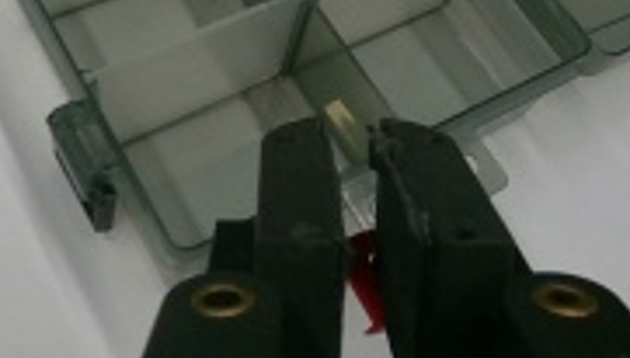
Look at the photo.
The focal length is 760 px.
Q: how far away is the surface at column 60, row 234 from the surface at column 506, row 99
(A) 3.1cm (B) 12.3cm (C) 6.1cm
A: (B)
Q: Please determine how far apart the surface at column 304, row 199 and the surface at column 127, row 5 are.
(A) 41.4cm (B) 26.4cm (C) 16.8cm (D) 65.0cm
A: (C)
Q: Is the camera closer to the surface at column 506, row 99 than to the surface at column 520, row 227?
(A) Yes (B) No
A: (A)
Q: the depth at the surface at column 127, row 5?
(A) 48.8cm (B) 23.2cm (C) 11.1cm
A: (B)
